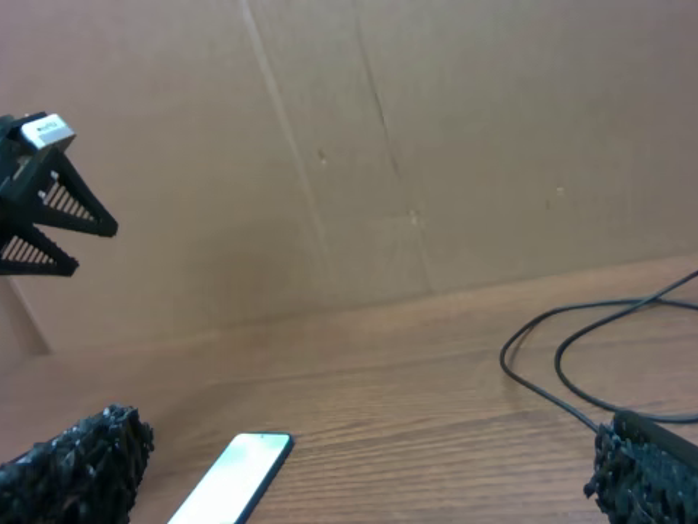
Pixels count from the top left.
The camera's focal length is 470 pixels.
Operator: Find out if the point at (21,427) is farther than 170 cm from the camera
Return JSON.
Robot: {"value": false}
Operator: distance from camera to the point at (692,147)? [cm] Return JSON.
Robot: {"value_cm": 50.4}
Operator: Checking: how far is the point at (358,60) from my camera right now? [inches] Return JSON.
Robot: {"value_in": 23.0}
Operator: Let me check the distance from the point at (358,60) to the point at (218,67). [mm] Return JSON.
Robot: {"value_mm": 197}
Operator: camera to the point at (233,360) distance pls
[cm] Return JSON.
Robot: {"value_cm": 69.9}
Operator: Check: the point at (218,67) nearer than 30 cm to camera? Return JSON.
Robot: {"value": false}
